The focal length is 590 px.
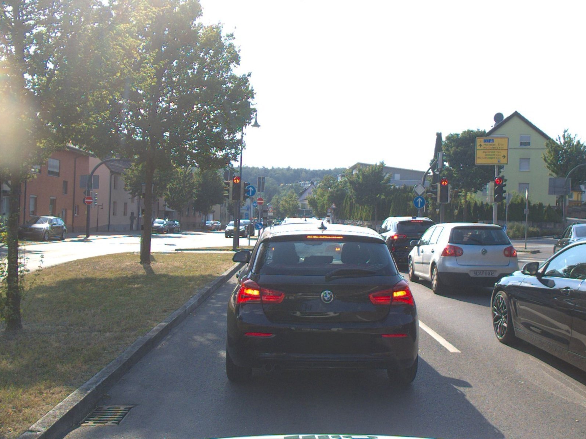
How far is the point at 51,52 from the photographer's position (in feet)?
20.0

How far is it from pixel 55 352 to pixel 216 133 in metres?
13.4

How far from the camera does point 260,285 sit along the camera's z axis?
5180mm

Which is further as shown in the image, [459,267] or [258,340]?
[459,267]

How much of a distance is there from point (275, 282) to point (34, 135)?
4417 mm

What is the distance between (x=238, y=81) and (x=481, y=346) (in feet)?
40.1

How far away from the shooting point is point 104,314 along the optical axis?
8401 millimetres

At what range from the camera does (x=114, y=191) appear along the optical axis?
6244 centimetres

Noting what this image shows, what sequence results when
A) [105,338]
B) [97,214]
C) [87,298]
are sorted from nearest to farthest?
[105,338] < [87,298] < [97,214]

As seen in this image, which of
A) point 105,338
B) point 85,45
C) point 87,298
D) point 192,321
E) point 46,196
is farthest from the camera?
point 46,196

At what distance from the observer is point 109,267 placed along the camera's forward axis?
16.4 metres

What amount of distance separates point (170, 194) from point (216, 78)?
62.5 metres

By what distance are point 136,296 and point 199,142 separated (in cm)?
650

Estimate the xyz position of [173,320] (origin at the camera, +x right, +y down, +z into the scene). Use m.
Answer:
(-1.64, 1.32, 8.11)

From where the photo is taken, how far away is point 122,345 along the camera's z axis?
21.3 feet

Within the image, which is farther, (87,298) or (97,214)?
(97,214)

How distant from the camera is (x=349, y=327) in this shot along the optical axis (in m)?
4.75

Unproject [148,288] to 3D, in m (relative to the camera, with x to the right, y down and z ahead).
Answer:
(-2.86, 1.30, 11.73)

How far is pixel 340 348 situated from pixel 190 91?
1339 centimetres

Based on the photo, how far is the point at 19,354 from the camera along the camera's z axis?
232 inches

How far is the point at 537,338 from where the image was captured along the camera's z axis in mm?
7198

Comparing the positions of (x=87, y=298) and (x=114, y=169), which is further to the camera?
(x=114, y=169)

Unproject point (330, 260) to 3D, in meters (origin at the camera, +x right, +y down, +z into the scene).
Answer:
(0.35, 0.37, 5.54)
